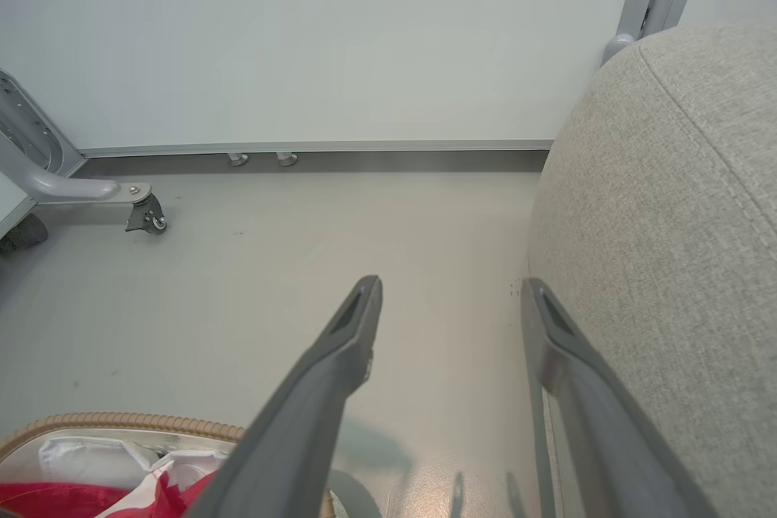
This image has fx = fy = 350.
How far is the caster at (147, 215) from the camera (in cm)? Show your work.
Actual span ≈ 6.7 cm
Edges: (146, 231), (150, 194)
Apparent span = sqrt((150 - 146)^2 + (231 - 194)^2) = 37 px
Depth = focal length * actual span / apparent span = 350 * 6.7 / 37 = 63.4 cm
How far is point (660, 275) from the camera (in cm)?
15.7
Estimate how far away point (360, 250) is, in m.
0.598
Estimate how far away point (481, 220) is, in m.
0.628
